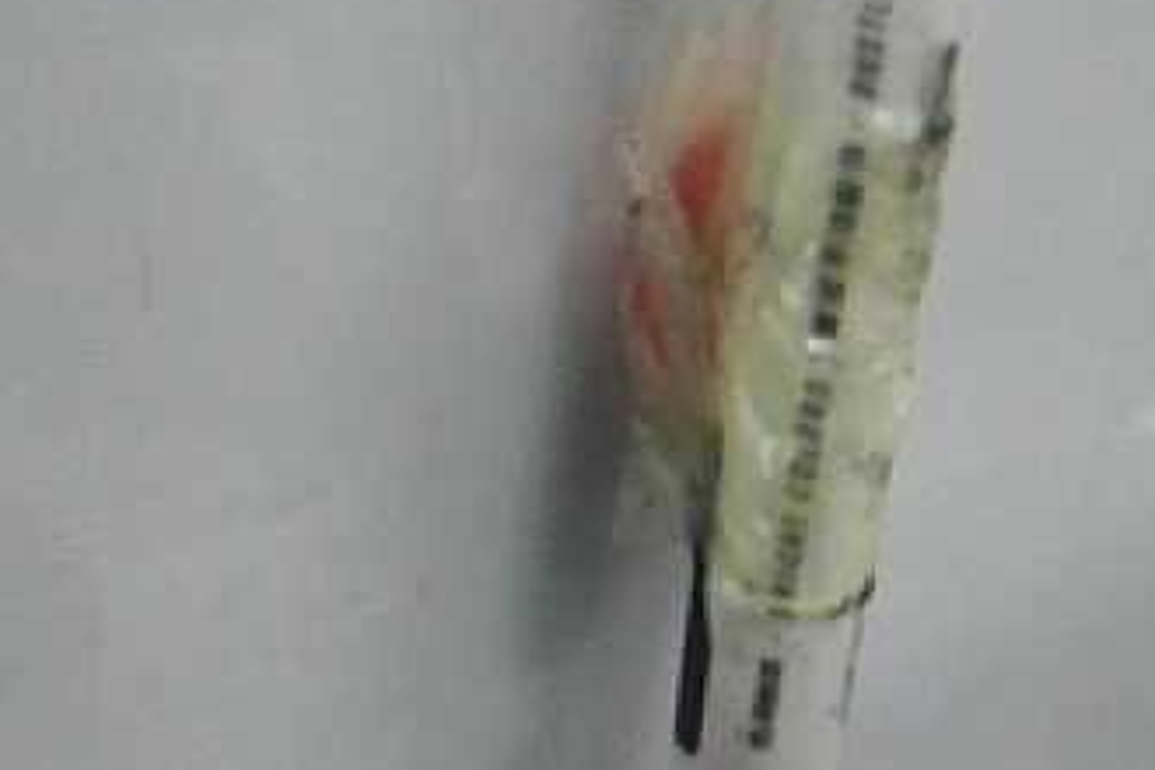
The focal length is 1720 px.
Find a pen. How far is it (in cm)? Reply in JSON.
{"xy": [813, 379], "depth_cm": 13.2}
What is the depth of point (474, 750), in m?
0.155
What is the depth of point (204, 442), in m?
0.129
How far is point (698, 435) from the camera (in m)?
0.139
